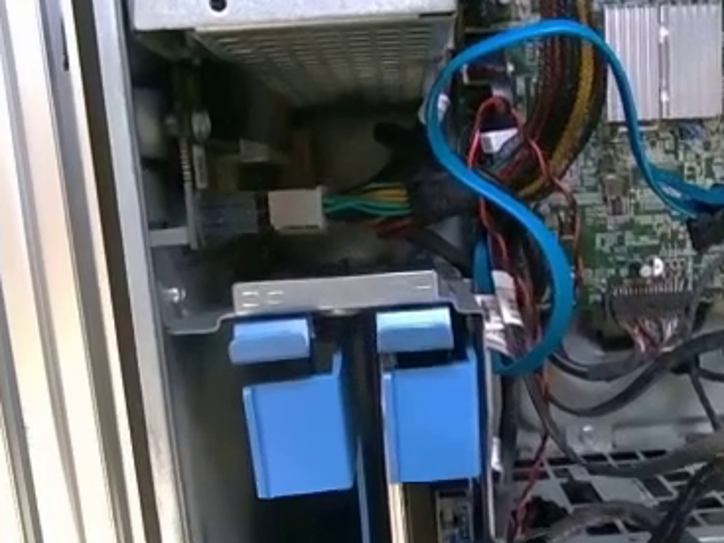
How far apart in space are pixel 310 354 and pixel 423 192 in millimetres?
93

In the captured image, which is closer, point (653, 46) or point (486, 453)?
point (486, 453)

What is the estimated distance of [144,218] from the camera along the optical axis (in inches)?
6.45

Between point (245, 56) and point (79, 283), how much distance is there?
0.590 feet

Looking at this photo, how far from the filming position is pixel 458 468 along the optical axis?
0.172 m

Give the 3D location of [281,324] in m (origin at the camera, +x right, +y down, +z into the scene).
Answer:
(-0.017, 0.012, 0.171)

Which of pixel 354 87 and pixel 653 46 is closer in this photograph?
pixel 354 87

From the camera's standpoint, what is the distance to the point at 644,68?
28.9cm

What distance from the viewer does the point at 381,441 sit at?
0.183 metres

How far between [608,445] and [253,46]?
224 mm

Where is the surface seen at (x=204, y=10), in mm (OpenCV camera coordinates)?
(-30, -49, 156)

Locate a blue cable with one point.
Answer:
[547, 243]

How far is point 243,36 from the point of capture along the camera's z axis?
0.164 metres

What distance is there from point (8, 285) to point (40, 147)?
5.8 centimetres

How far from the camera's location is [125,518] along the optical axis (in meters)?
0.337

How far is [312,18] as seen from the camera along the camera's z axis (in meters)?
0.156

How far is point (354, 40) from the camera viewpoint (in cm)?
17.5

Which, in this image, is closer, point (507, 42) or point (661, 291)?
point (507, 42)
